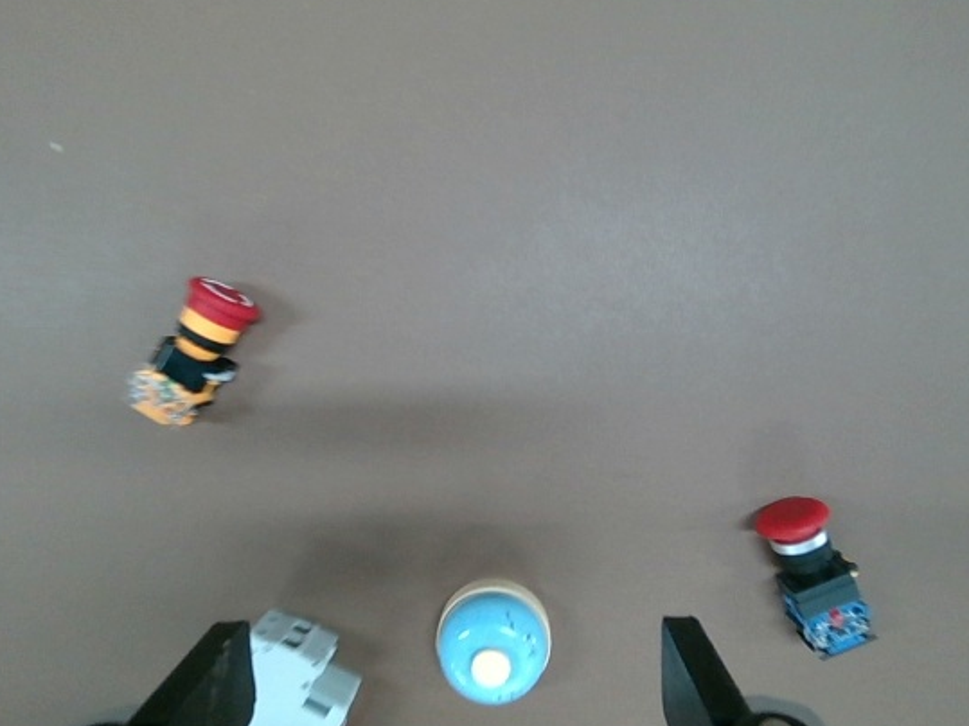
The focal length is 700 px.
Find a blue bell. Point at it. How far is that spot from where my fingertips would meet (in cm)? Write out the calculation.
Where the fingertips would meet: pixel (456, 631), depth ~ 16.4 cm
Blue bell: pixel (495, 642), depth ~ 36.3 cm
Ahead = object depth - fingertip depth = 36.3 - 16.4 = 19.9 cm
Right of the fingertips ~ 0.7 cm
Down from the fingertips ~ 7.8 cm
Distance = sqrt(ahead**2 + right**2 + down**2) = sqrt(19.9**2 + 0.7**2 + 7.8**2) = 21.4 cm
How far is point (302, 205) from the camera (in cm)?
38.2
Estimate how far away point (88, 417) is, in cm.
39.3
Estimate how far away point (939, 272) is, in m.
0.375
